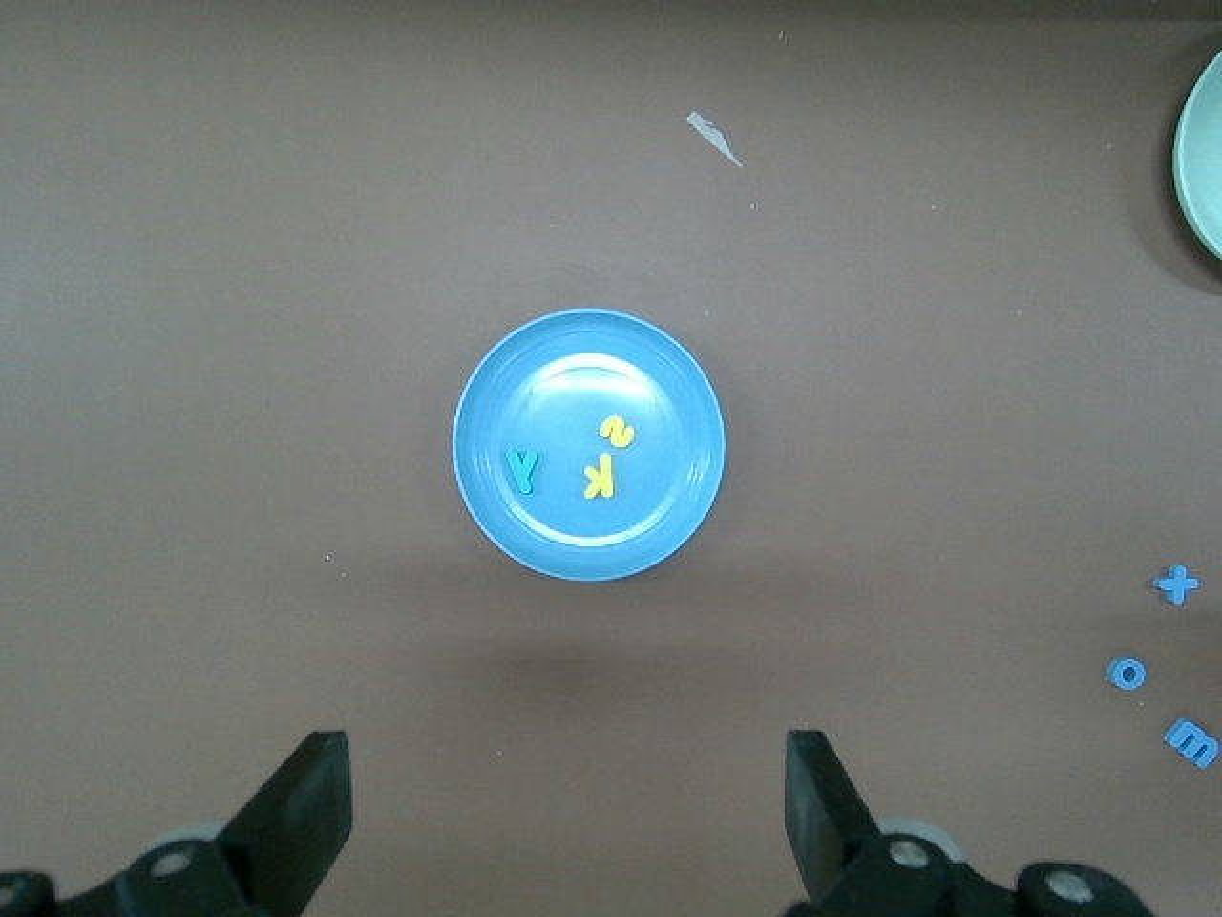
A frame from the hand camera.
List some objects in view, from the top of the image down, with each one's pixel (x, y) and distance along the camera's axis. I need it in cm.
- yellow number 2: [615, 428]; 55.2 cm
- blue plate: [589, 444]; 55.4 cm
- yellow letter K: [602, 482]; 55.4 cm
- blue plus sign: [1175, 587]; 56.7 cm
- blue letter O: [1125, 673]; 57.3 cm

